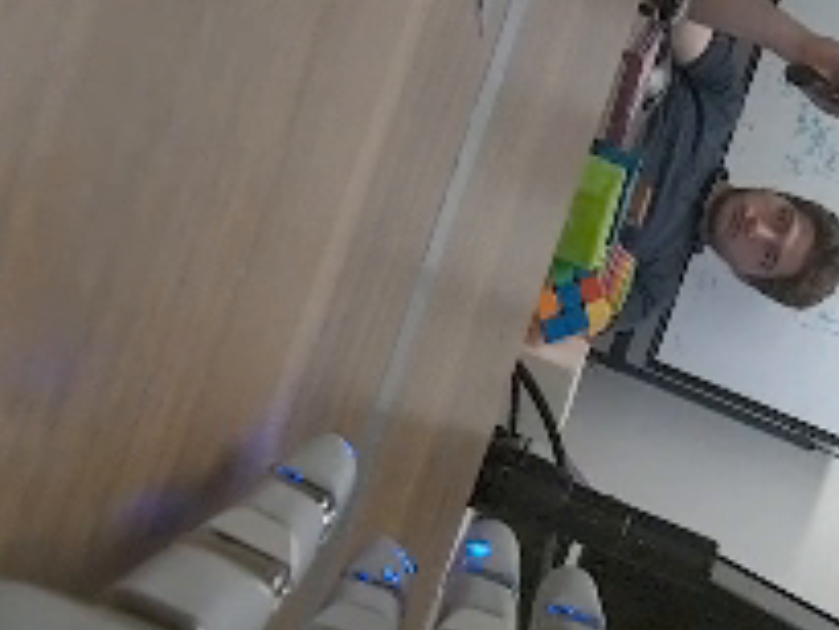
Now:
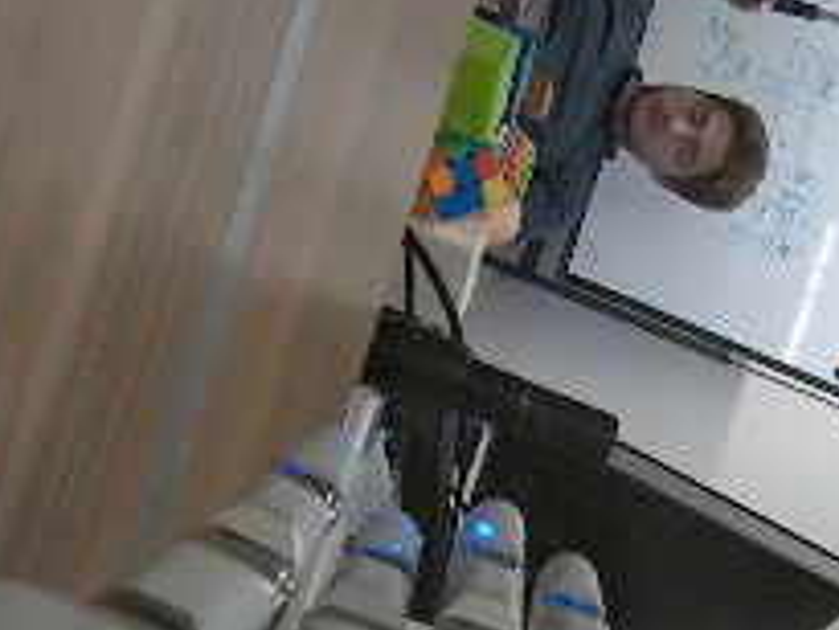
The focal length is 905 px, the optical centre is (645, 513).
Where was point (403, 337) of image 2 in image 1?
[510, 462]
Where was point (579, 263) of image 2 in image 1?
[665, 352]
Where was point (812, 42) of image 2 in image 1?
out of view
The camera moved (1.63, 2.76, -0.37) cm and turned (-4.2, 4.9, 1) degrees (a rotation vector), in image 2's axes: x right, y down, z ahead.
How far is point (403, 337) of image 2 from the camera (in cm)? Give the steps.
In image 1: (510, 462)
Lens distortion: small, but non-square pixels can throw off triangulation
Depth by eye ≈ 58.4 cm
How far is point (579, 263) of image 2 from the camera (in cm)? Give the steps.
In image 1: (665, 352)
Lens distortion: small, but non-square pixels can throw off triangulation
Depth by eye ≈ 198.9 cm
